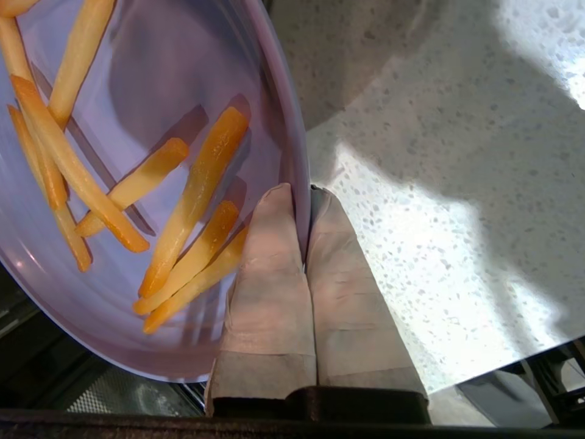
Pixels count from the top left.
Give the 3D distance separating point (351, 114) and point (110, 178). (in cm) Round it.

Looks like 12 centimeters.

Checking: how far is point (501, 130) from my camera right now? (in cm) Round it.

18 centimeters, roughly.

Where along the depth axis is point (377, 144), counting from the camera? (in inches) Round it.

8 inches from the camera.

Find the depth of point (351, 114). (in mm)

About 199 millimeters.

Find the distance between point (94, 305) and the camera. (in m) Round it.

Close to 0.19 meters.

